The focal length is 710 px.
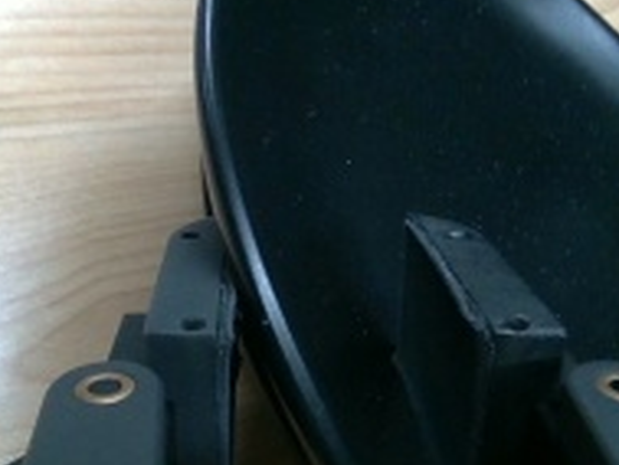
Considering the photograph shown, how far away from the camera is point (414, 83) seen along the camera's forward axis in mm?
188

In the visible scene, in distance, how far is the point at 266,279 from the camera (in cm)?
8.7

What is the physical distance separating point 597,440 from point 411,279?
4.8 cm

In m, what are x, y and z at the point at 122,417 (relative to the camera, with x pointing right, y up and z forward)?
(-0.017, -0.017, 0.065)

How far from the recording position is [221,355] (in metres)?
0.08

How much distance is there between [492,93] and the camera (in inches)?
8.06

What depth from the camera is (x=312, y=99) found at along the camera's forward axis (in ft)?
0.52

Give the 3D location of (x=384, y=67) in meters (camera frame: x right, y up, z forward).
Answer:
(0.019, 0.042, 0.182)

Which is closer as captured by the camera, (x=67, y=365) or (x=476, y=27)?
(x=67, y=365)

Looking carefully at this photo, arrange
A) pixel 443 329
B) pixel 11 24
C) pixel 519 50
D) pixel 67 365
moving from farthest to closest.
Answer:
1. pixel 519 50
2. pixel 11 24
3. pixel 67 365
4. pixel 443 329

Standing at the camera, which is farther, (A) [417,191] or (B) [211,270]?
(A) [417,191]

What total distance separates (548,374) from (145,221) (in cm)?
10.7

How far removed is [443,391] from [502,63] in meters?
0.14

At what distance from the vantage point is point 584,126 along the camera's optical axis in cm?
21.6

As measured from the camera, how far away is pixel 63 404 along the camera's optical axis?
0.07 m

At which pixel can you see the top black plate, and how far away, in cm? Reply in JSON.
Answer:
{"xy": [483, 122], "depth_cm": 19.9}

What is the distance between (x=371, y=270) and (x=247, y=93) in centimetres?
4.4

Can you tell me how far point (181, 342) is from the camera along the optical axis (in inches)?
2.97
